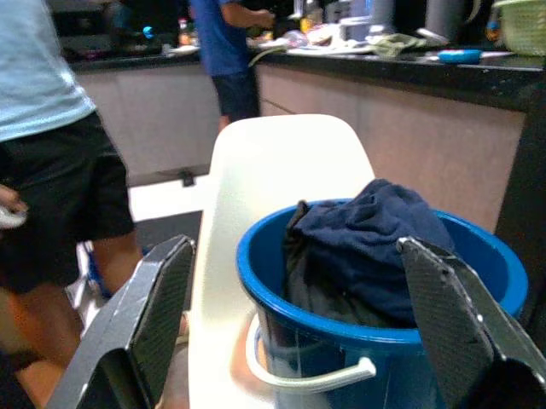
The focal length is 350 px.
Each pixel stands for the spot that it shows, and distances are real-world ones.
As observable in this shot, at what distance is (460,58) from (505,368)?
69.3 centimetres

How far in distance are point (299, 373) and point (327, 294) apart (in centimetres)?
9.2

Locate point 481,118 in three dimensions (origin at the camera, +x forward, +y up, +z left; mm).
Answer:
(596, 147, -355)

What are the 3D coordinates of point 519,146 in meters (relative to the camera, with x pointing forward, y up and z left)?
(0.525, 0.087, -0.370)

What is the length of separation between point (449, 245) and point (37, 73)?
2.602ft

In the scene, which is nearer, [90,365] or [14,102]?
[90,365]

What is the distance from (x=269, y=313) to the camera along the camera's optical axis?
32.5cm

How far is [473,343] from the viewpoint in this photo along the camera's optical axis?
7.1 centimetres

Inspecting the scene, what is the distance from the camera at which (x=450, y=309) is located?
0.08m

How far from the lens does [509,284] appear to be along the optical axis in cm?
33.2

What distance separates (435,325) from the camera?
0.285 feet

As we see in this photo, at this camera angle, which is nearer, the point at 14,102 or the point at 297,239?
the point at 297,239

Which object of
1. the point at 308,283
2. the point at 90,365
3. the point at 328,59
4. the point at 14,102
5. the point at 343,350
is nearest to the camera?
the point at 90,365

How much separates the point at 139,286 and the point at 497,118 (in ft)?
2.10

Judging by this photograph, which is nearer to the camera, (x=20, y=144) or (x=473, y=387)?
(x=473, y=387)

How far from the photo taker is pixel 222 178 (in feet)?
1.92

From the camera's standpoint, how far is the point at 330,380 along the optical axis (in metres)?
0.29

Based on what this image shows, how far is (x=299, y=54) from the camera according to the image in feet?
3.94

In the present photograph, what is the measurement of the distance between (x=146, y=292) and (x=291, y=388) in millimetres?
296

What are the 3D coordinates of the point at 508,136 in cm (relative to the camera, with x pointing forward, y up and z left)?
(54.9, 10.5, -36.9)

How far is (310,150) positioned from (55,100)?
0.54 metres

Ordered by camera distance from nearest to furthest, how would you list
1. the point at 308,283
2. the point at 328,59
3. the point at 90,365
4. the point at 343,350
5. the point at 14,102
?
the point at 90,365, the point at 343,350, the point at 308,283, the point at 14,102, the point at 328,59

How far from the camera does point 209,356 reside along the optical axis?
53.9 cm
